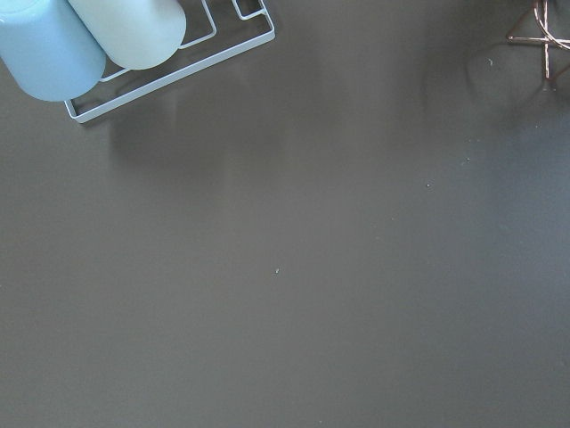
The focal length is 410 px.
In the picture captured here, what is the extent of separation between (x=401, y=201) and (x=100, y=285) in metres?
0.310

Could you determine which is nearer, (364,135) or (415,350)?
(415,350)

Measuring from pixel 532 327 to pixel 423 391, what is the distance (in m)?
0.120

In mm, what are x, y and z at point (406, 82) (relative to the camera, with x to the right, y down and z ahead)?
(125, -138, 427)

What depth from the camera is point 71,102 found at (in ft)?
1.420

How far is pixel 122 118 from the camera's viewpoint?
0.433m

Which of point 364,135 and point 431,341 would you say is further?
point 364,135

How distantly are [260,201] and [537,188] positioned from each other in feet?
0.899

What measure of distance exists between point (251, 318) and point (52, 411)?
21.1cm

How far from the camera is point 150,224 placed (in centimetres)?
41.7

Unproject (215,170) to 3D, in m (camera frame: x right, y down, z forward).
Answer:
(-0.072, -0.046, 0.422)

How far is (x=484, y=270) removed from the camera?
1.311 ft

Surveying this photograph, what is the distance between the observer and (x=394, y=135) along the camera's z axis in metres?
0.420

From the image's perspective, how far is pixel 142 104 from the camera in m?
0.434

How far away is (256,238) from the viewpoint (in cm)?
41.1

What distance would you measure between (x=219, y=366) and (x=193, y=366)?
2.5cm

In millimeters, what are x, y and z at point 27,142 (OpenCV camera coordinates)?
(-271, -78, 433)

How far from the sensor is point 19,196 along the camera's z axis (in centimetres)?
42.5

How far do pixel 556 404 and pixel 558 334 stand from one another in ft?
0.208

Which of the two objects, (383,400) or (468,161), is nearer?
(383,400)

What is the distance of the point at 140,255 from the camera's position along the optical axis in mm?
413
